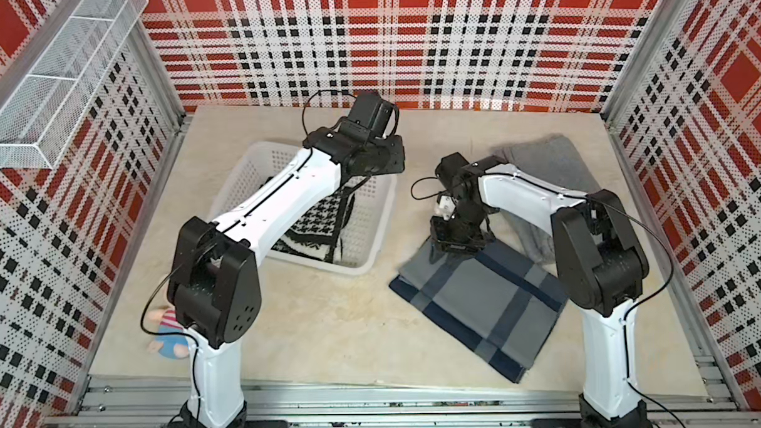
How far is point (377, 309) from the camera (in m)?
0.90
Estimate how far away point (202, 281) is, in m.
0.52
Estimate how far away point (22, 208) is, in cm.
73.3
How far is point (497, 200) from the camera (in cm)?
71.0
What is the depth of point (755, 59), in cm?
80.7
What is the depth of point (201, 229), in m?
0.51
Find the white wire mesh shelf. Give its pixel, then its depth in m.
(33, 128), 0.697 m
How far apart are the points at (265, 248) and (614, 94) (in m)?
1.07
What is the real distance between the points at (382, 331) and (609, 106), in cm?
86.0
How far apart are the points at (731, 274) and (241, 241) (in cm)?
90.5
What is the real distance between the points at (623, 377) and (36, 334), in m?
0.91
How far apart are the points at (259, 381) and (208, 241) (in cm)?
42.6
